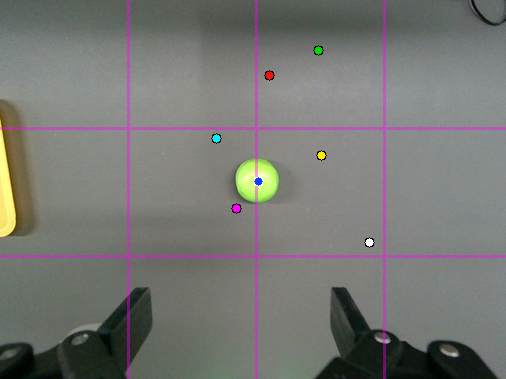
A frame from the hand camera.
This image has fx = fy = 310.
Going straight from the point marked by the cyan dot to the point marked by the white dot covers 36 centimetres.
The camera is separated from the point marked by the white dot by 60 centimetres.
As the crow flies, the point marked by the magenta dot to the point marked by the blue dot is 10 centimetres.
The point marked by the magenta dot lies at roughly 59 centimetres from the camera.
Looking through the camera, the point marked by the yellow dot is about 57 centimetres away.
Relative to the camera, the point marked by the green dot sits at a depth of 53 centimetres.
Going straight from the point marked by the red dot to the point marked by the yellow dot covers 17 centimetres.
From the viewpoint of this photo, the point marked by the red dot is 54 centimetres away.
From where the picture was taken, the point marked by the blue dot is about 51 centimetres away.
